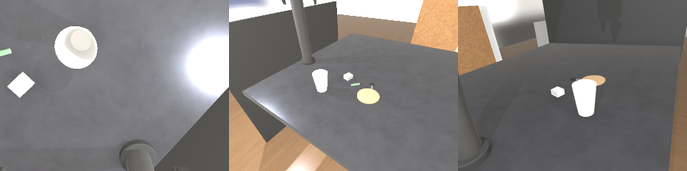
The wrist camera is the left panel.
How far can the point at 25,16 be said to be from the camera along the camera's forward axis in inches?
16.89

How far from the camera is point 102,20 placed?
0.44 meters

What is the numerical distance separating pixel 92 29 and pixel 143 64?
128 mm

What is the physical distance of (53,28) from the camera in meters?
0.44

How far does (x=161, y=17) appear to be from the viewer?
1.447 feet

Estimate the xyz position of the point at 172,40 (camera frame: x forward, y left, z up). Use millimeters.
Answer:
(457, -118, 91)

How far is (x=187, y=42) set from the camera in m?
0.46

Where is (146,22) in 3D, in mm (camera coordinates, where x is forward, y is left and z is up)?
(443, -63, 123)

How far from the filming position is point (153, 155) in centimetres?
52.8

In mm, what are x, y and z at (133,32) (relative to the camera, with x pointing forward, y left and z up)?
(449, -37, 105)

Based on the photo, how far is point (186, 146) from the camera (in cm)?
79.6

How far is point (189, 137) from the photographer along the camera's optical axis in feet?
2.65

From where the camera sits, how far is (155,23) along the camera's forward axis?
0.44 meters

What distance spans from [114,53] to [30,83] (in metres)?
0.19
